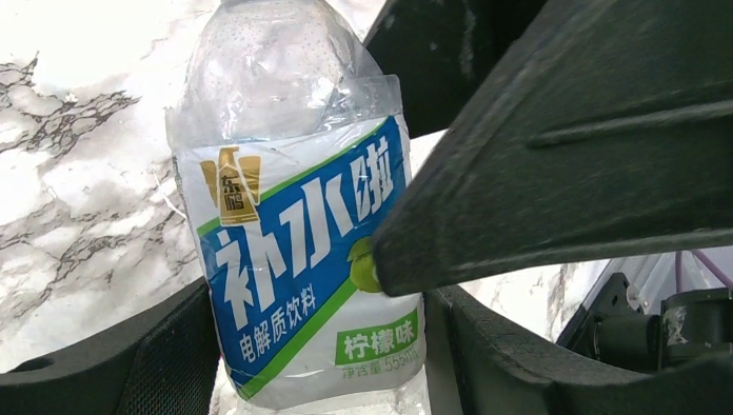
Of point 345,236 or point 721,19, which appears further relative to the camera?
point 345,236

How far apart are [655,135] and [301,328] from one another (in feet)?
0.273

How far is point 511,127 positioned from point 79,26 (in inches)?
11.90

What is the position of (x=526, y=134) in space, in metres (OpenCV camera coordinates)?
(0.026, -0.012, 0.076)

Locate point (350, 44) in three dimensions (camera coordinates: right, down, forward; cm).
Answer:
(-0.4, -4.1, 11.7)

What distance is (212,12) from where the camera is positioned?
33.2 centimetres

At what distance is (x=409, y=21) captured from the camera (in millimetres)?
161

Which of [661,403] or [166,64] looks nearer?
[661,403]

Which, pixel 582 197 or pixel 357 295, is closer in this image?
pixel 582 197

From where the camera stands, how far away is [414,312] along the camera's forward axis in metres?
0.119

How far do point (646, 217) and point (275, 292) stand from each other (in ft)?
0.258

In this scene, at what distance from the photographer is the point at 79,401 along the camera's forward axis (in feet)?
0.200

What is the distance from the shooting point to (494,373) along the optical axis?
0.251 ft

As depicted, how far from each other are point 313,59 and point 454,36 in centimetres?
7.6

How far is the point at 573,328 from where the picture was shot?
500 mm

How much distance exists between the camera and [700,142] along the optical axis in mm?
83

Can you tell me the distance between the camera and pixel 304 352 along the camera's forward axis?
0.112m

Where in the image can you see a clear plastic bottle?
(300, 248)
